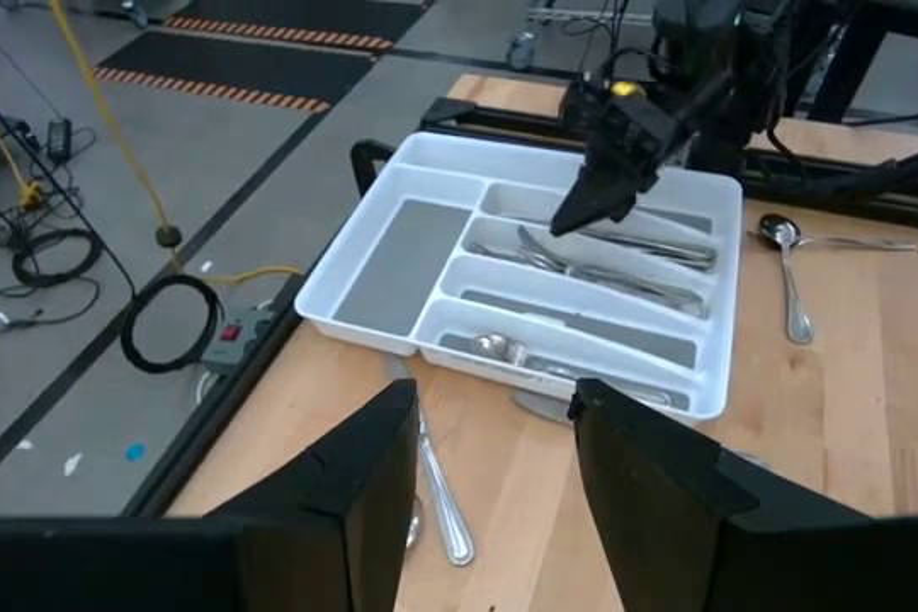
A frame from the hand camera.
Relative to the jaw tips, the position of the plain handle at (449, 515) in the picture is lower.
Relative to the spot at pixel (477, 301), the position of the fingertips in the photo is lower.
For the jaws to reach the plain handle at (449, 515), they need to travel 0.013 m to the left, 0.243 m down and 0.255 m forward.
